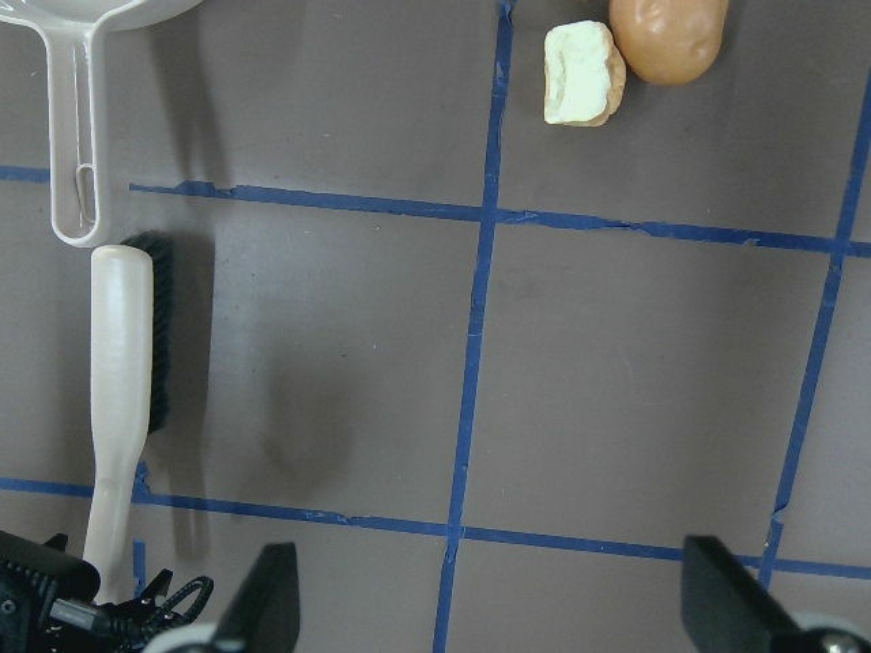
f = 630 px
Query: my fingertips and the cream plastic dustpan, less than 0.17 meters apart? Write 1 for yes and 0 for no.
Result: 0
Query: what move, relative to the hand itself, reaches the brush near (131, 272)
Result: Left by 0.204 meters, then up by 0.065 meters, then forward by 0.242 meters
